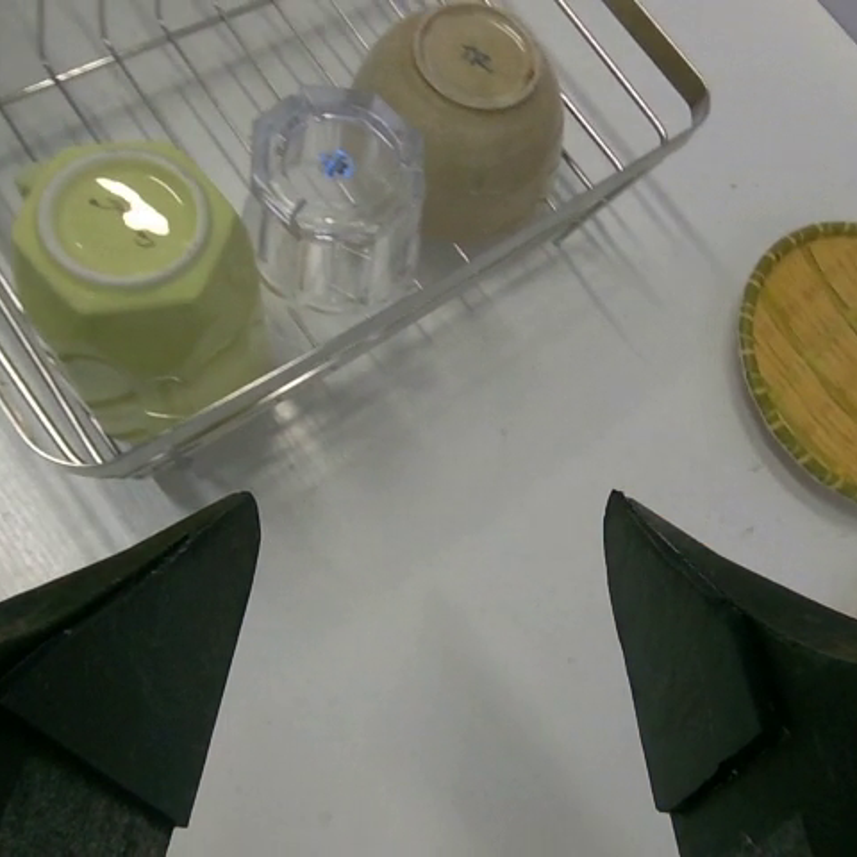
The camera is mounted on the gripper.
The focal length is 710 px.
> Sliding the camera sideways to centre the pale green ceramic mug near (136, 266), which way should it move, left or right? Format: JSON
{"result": "left"}
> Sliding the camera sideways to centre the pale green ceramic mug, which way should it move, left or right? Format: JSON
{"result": "left"}
